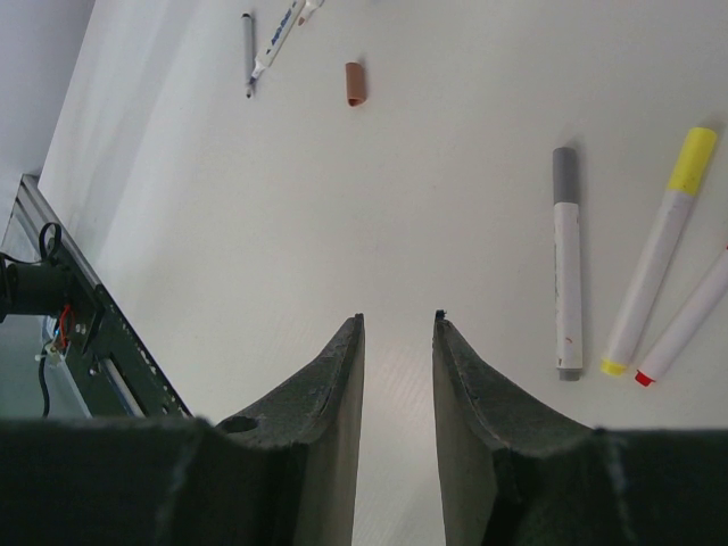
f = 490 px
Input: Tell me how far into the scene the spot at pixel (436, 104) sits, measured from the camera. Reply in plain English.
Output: Roughly 12.6 in.
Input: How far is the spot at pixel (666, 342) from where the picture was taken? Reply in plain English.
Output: The camera is 8.5 in from the spot at pixel (666, 342).
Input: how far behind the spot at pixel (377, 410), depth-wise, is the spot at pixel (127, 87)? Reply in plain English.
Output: About 11.9 in further away.
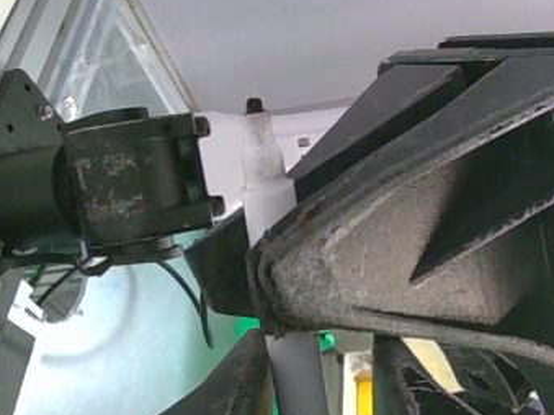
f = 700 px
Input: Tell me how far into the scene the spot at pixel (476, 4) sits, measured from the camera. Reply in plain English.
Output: Roughly 27.0 in.
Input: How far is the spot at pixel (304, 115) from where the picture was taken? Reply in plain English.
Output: The camera is 28.9 in from the spot at pixel (304, 115).
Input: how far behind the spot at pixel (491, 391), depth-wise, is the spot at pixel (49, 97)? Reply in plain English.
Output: About 13.8 in further away.
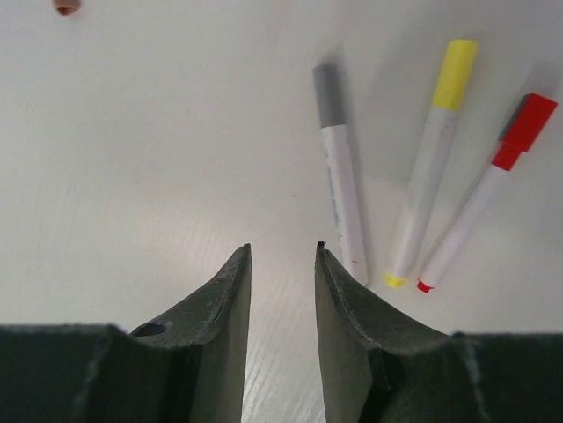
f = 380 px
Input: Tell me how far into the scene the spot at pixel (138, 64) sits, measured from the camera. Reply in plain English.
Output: Roughly 9.1 in.
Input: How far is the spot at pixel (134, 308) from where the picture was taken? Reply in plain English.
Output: The camera is 10.6 in from the spot at pixel (134, 308).
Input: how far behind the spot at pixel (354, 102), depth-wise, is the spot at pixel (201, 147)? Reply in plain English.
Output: About 1.3 in further away.
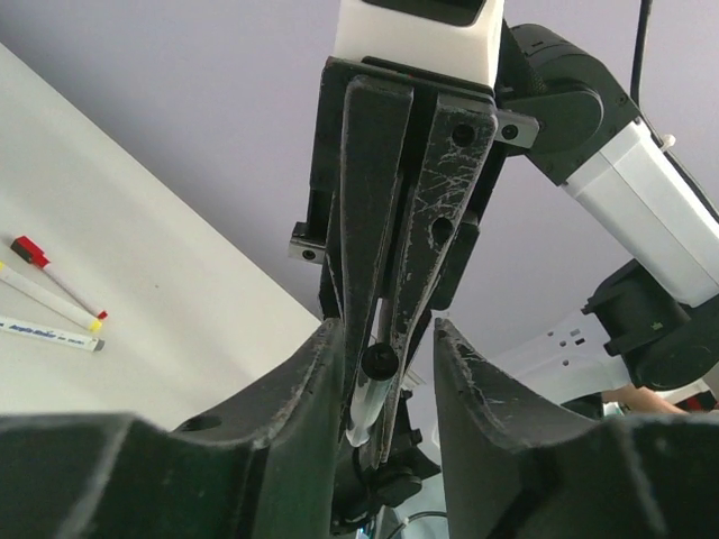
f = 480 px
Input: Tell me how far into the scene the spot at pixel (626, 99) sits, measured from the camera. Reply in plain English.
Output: Roughly 9.5 in.
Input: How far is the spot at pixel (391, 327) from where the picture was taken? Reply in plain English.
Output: The camera is 6.5 in from the spot at pixel (391, 327).
